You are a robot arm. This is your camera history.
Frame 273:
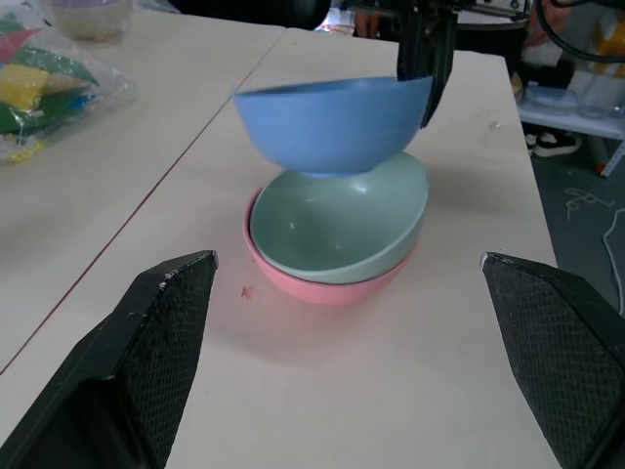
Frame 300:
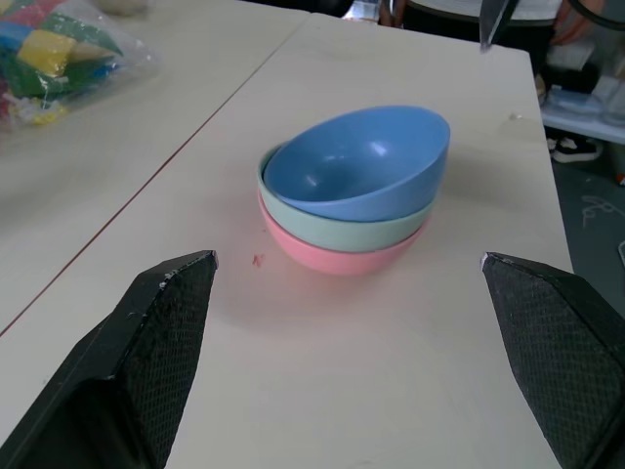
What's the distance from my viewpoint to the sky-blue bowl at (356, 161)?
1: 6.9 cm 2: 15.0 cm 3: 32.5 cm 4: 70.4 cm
3
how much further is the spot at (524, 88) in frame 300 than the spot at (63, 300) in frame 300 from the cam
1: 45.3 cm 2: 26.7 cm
2
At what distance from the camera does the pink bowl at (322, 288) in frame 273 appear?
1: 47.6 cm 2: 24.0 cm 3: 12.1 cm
2
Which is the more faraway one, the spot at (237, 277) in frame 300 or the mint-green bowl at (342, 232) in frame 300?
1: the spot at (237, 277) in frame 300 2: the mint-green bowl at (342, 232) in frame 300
1
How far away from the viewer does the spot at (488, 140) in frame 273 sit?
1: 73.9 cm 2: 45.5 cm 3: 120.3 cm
2
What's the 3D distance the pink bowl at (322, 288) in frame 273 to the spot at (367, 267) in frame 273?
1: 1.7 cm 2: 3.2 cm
2
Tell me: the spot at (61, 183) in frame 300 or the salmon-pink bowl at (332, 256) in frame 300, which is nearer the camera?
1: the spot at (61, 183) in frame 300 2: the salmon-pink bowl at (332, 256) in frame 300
2
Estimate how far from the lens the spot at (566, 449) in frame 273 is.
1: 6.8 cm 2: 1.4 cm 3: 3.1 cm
1
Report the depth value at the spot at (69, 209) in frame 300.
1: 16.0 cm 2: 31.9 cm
2
